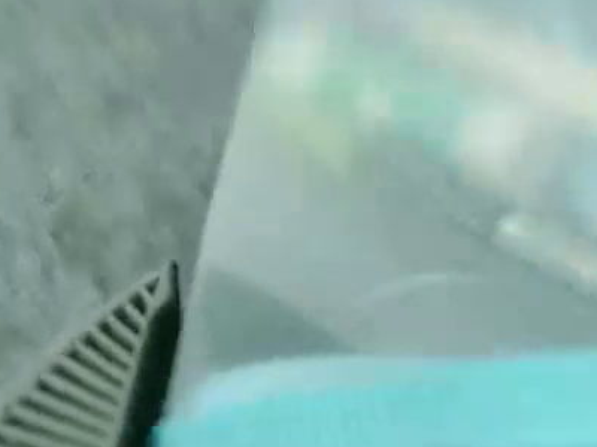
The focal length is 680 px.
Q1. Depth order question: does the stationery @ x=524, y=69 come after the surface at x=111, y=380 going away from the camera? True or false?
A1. true

